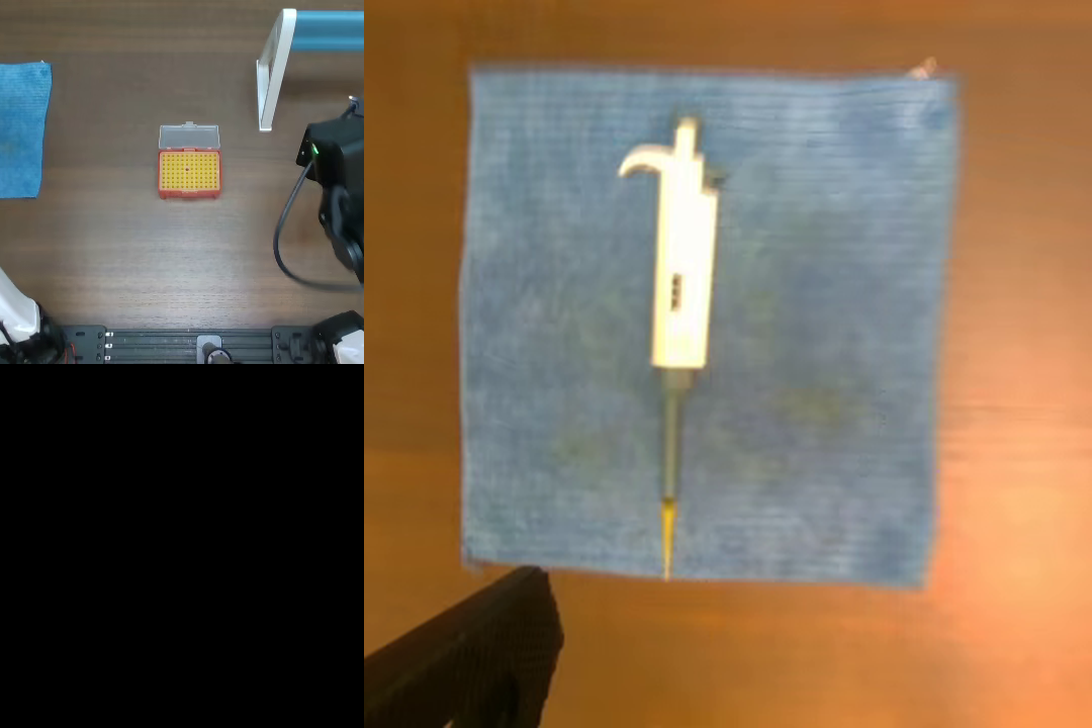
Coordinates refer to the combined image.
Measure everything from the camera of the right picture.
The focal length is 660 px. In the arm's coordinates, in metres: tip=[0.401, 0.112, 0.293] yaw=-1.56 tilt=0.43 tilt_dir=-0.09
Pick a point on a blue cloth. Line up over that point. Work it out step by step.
Blue cloth: pixel (821, 304)
Spot straight below the gripper: (835, 407)
Error right in the picture ≈ -0.009 m
Error up in the picture ≈ 0.062 m
Picture right, in the arm's axes = (cos(yaw), sin(yaw)) = (cos(-1.56), sin(-1.56)) = (0.011, -1.000)
Picture up, in the arm's axes = (-sin(yaw), cos(yaw)) = (1.000, 0.011)
Move = error right × picture right + error up × picture up = -0.009 × (0.011, -1.000) + 0.062 × (1.000, 0.011) = (0.062, 0.010) m
Target = tip + move = (0.401, 0.112) + (0.062, 0.010) = (0.463, 0.122) m
Length of the move = √(0.062² + 0.010²) = 0.063 m
Already lined up (within 0.02 m)? 0.063 ≥ 0.02, so no
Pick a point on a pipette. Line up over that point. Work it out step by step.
Pipette: pixel (680, 285)
Spot straight below the gripper: (835, 407)
Error right in the picture ≈ -0.089 m
Error up in the picture ≈ 0.071 m
Picture right, in the arm's axes = (cos(yaw), sin(yaw)) = (cos(-1.56), sin(-1.56)) = (0.011, -1.000)
Picture up, in the arm's axes = (-sin(yaw), cos(yaw)) = (1.000, 0.011)
Move = error right × picture right + error up × picture up = -0.089 × (0.011, -1.000) + 0.071 × (1.000, 0.011) = (0.070, 0.090) m
Target = tip + move = (0.401, 0.112) + (0.070, 0.090) = (0.471, 0.202) m
Length of the move = √(0.070² + 0.090²) = 0.114 m
Already lined up (within 0.02 m)? 0.114 ≥ 0.02, so no
